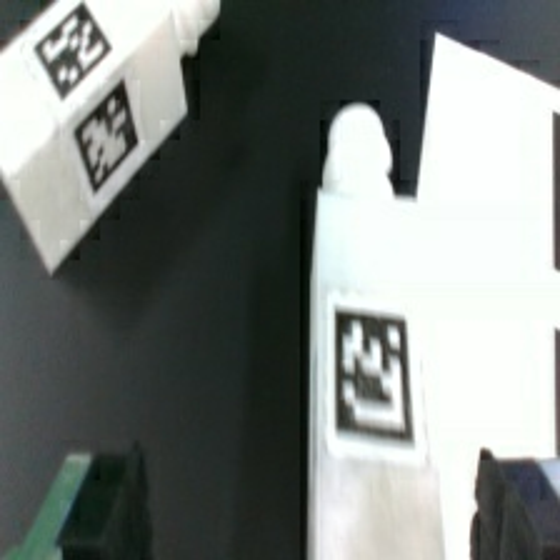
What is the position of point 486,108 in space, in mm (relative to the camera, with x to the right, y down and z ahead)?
(88, -41, 172)

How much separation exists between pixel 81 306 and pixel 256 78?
0.088 m

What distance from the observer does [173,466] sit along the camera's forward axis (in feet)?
0.412

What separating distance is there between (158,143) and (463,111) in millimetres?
130

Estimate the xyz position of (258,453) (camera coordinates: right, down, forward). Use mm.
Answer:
(-8, 32, 127)

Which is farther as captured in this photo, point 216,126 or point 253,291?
point 216,126

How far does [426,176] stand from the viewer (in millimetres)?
161

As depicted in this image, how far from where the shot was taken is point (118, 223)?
151mm

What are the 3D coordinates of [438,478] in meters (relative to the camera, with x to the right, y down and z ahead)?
(0.038, 0.028, 0.097)

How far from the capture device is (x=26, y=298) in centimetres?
14.1

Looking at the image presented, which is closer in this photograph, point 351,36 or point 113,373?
point 113,373

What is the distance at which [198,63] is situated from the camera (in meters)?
0.175

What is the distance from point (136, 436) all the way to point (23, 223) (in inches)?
2.68

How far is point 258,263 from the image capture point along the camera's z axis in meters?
0.147

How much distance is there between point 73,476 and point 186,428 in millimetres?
56

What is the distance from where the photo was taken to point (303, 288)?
0.145m

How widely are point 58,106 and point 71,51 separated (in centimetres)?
1.4

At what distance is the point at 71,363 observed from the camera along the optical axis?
135 mm

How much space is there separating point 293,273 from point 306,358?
0.020m

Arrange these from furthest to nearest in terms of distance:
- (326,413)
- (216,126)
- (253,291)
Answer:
(216,126)
(253,291)
(326,413)

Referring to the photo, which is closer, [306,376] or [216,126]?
[306,376]

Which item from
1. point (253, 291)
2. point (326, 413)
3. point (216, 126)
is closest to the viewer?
point (326, 413)

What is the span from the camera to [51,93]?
0.426ft
